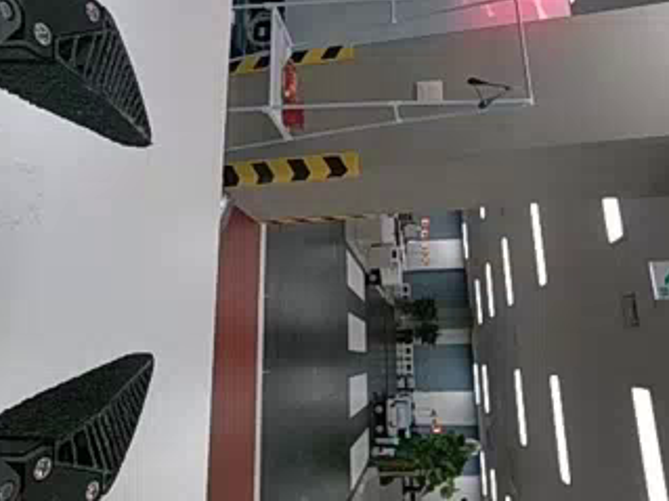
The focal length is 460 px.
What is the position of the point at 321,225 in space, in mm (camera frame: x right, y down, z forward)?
(-149, -292, 5268)

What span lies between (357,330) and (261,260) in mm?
4457

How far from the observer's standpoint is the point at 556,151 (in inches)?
82.43

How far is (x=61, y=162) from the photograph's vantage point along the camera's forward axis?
1.110 feet

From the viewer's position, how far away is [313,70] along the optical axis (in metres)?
2.375

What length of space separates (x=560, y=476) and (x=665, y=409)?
10.162 feet

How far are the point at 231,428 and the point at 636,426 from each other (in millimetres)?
3182

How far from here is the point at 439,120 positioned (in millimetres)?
2166

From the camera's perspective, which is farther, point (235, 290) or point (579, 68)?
point (235, 290)

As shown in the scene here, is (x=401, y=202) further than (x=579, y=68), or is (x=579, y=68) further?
(x=401, y=202)

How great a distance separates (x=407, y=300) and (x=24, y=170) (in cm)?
1408.2

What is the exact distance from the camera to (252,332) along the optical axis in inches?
118.77

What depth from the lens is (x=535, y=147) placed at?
205.4cm

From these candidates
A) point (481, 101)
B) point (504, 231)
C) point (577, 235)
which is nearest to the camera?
point (481, 101)

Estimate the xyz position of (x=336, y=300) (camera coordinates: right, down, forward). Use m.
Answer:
(0.022, 0.645, 5.869)

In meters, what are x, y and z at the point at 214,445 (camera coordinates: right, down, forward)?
(-0.641, 1.044, 2.425)

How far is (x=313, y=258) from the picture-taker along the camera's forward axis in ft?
15.733

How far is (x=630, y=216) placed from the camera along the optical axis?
3531 mm

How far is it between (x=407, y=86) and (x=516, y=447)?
25.922 ft

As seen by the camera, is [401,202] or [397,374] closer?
[401,202]

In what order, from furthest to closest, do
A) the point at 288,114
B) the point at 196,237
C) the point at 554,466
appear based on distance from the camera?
the point at 554,466
the point at 288,114
the point at 196,237

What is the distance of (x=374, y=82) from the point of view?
2292 millimetres

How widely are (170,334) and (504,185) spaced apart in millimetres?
2312
